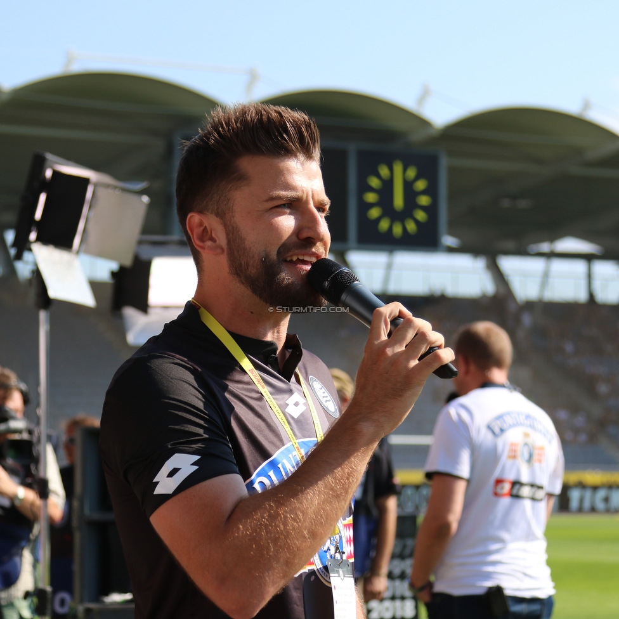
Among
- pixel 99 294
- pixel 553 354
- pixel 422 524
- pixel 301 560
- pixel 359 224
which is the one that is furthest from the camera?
pixel 553 354

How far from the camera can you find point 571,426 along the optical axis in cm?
2752

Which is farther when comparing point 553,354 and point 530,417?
point 553,354

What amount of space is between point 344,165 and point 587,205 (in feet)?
42.0

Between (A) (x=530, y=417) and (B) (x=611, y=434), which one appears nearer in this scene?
(A) (x=530, y=417)

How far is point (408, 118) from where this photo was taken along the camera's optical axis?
61.2ft

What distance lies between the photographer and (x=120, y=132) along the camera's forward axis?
1962 cm

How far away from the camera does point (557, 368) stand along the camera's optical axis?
1182 inches

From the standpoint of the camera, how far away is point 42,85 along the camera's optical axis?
16.9 metres

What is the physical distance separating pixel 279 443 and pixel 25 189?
11.1ft

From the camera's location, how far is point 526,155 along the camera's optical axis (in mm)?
21953

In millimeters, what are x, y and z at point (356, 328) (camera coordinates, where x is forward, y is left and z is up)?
(28062, -1603, -635)

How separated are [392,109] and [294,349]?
17.0 metres

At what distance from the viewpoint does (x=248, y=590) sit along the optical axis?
1.49m

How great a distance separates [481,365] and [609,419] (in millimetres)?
26380

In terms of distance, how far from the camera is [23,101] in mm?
17547

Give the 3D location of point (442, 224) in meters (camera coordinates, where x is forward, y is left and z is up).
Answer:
(17.36, -2.79, 1.79)

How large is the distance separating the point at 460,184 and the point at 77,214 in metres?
20.9

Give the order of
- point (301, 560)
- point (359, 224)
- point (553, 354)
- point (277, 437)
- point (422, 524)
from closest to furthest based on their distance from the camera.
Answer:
point (301, 560), point (277, 437), point (422, 524), point (359, 224), point (553, 354)

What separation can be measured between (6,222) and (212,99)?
1334 centimetres

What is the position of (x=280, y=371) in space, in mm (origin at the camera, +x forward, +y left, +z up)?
(2002, 70, -150)

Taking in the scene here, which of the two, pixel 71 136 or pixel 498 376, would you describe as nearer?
pixel 498 376

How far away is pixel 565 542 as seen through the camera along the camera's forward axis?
15.3 m
